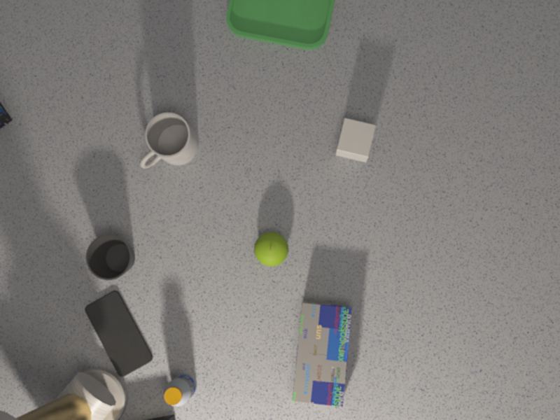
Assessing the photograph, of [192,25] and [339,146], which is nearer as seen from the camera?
[339,146]

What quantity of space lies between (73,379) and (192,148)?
0.460 meters

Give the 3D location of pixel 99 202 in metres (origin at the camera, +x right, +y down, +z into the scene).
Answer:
(-0.347, -0.014, 1.414)

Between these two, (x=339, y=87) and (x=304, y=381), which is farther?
(x=339, y=87)

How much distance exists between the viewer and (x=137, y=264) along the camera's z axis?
1401 mm

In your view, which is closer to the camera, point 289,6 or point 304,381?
point 304,381

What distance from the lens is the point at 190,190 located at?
4.618 ft

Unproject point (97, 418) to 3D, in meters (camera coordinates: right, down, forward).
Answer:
(-0.308, 0.353, 1.239)

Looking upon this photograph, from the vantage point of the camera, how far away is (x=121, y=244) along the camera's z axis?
4.597 feet

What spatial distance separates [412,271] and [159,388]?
52.4 centimetres

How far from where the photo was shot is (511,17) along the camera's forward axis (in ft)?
4.612

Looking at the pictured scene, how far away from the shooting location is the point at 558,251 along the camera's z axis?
1365 mm

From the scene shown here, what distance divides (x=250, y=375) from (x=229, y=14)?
69.0 centimetres

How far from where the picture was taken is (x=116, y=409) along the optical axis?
4.412 feet

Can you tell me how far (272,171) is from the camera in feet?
4.603

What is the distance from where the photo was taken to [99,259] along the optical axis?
1.371 metres

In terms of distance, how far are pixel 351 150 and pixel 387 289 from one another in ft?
0.882
